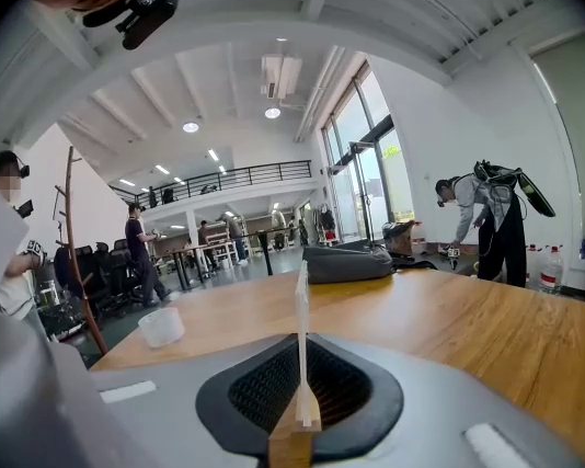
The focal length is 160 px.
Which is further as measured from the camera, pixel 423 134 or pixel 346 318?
pixel 423 134

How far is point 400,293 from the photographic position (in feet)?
1.142

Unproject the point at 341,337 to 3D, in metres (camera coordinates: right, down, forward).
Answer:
(0.083, 0.177, 0.246)

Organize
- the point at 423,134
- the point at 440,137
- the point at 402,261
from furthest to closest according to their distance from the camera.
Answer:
the point at 423,134
the point at 440,137
the point at 402,261

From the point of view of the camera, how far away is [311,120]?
194.49 inches

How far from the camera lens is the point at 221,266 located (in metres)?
4.277

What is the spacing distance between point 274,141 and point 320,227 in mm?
3373

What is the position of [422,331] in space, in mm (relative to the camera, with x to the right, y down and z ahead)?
(210, 154, 196)

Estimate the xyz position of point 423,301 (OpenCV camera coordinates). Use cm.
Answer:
(28.1, 14.1, 27.8)

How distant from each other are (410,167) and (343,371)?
3.100 meters

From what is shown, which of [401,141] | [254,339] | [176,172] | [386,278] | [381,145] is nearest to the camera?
[254,339]

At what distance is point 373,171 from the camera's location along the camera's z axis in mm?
3355

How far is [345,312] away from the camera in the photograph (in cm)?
32.5

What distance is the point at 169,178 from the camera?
15.872 ft

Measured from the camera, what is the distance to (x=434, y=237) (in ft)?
6.596

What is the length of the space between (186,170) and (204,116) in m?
1.806

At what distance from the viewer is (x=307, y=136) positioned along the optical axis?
18.536ft

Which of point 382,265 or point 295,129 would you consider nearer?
point 382,265

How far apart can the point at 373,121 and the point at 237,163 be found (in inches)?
165.50

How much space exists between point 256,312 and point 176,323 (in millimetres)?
212

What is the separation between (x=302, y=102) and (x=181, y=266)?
5.754 metres

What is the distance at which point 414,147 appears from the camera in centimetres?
208.0

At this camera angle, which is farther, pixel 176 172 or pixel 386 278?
pixel 176 172
